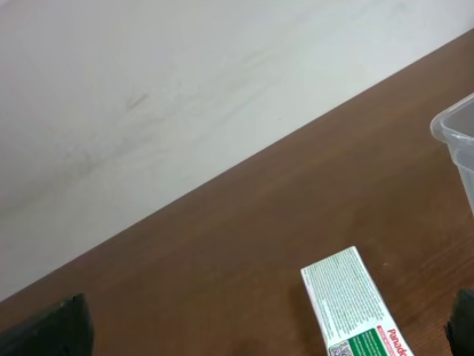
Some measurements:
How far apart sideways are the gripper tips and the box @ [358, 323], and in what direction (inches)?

Right by 2.3 inches.

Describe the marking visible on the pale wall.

A faint grey scuff mark.

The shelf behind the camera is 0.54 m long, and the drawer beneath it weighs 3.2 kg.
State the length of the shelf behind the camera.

The shelf behind the camera is 0.54 m long.

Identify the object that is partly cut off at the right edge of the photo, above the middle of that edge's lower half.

It is a clear plastic container.

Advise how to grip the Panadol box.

Gently by its long sides, without crushing it.

